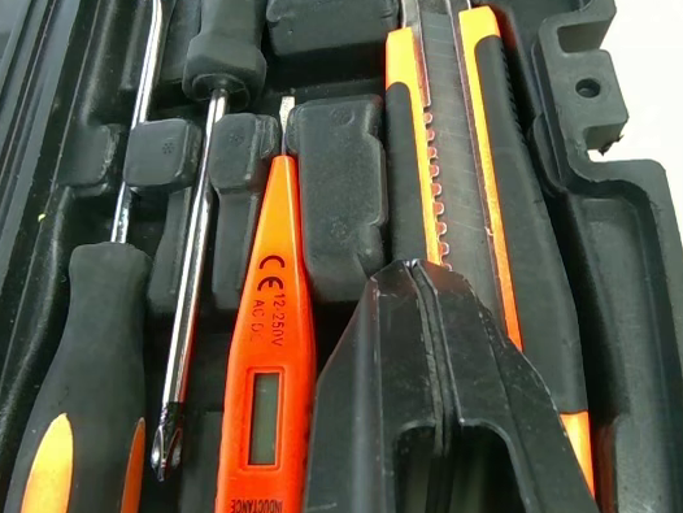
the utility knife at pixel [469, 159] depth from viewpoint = 11 cm
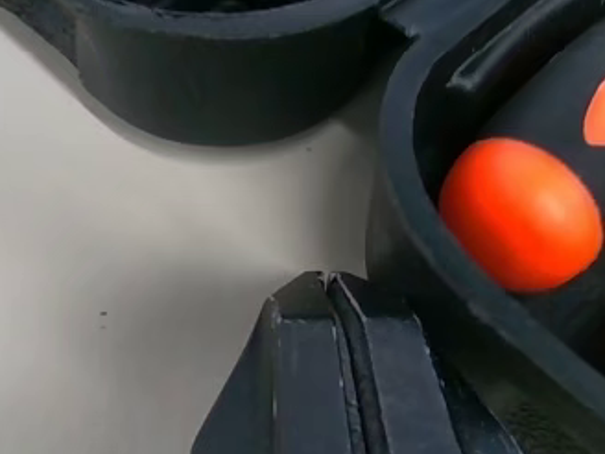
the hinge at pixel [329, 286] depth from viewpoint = 9 cm
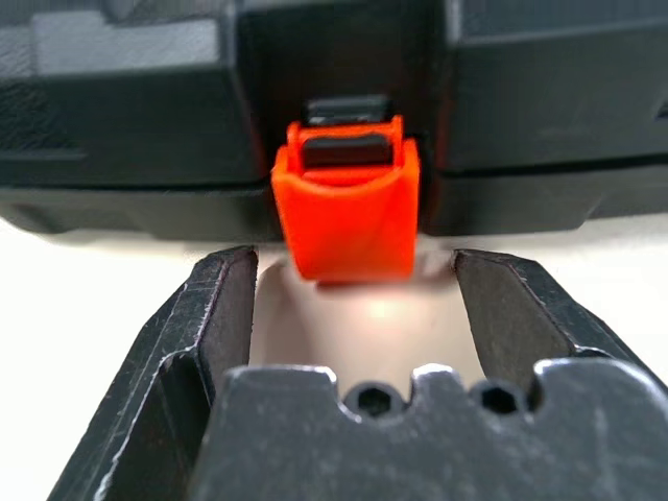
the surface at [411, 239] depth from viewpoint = 9 cm
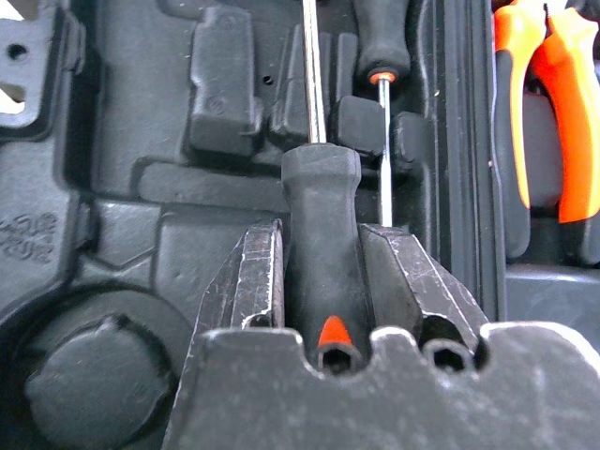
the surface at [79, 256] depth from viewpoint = 10 cm
